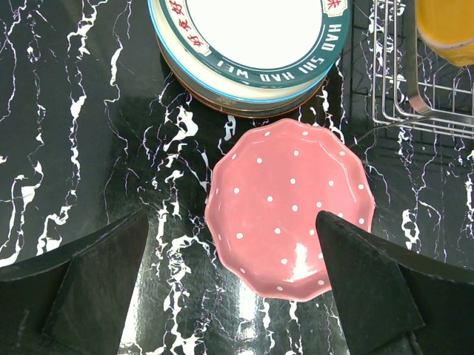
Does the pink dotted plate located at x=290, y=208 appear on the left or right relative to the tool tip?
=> Right, judging by the image.
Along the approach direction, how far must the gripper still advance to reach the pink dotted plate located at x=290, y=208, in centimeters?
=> 10.6 cm ahead.
